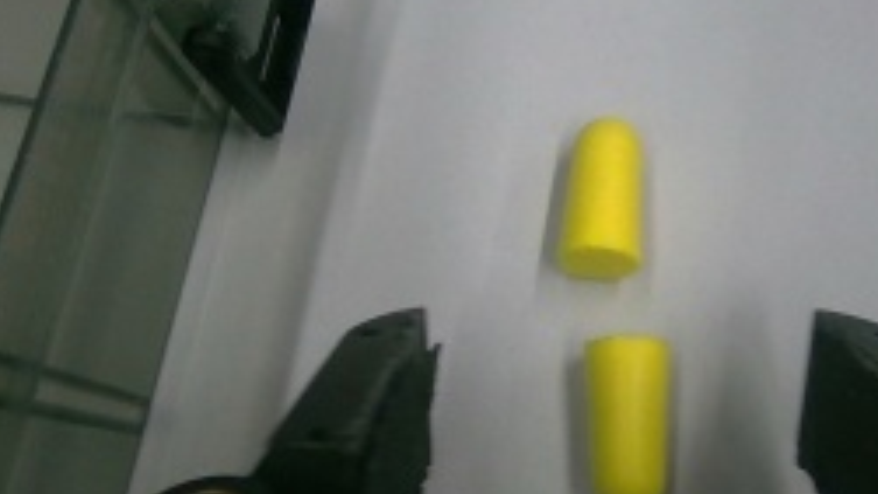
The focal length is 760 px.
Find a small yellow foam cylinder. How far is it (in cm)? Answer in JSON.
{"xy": [599, 211], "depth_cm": 11.0}
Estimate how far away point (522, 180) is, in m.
0.125
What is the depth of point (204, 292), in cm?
11.8
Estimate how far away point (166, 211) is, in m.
0.106
